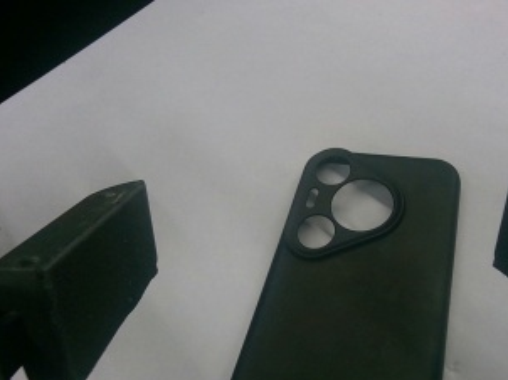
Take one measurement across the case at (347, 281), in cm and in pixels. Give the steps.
True size ≈ 7.5 cm
Edge pixels: (268, 274), (449, 291)
Size in the image = √((449 - 268)² + (291 - 274)²) = 182 px
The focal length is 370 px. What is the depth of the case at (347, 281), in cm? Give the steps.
Distance = focal length · true size / size in the image = 370 · 7.5 / 182 = 15.2 cm
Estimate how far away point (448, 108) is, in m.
0.204
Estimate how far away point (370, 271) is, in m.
0.153
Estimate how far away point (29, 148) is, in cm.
28.6
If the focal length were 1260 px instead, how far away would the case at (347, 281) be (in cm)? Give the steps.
Distance = focal length · true size / size in the image = 1260 · 7.5 / 182 = 51.9 cm
